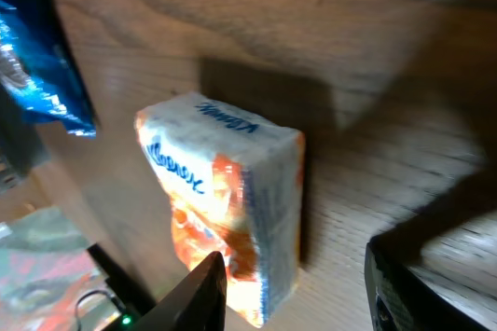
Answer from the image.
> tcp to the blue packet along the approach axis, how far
Looks like 0.109 metres.
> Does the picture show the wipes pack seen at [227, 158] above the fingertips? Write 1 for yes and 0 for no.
1.
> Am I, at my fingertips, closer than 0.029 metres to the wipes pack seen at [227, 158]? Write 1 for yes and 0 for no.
0
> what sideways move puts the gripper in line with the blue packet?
Just about 0.148 metres left.
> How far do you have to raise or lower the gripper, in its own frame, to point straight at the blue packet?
Around 0.047 metres up, I think.
